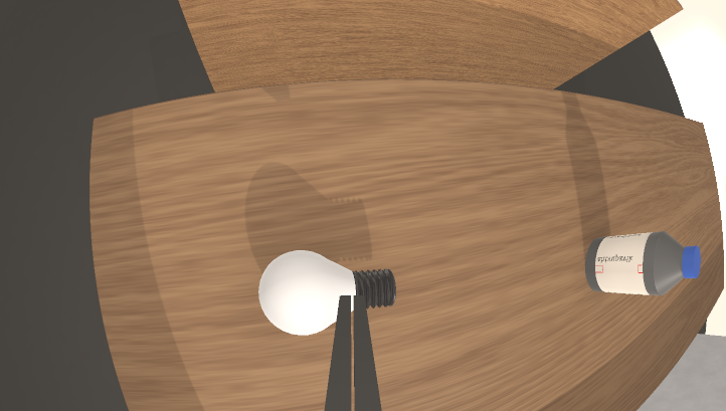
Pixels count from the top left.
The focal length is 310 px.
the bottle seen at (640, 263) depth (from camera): 21 cm
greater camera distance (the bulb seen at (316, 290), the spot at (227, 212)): the spot at (227, 212)
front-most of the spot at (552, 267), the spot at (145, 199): the spot at (145, 199)
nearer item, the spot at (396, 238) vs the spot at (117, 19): the spot at (396, 238)
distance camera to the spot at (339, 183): 23 cm
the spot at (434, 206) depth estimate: 25 cm
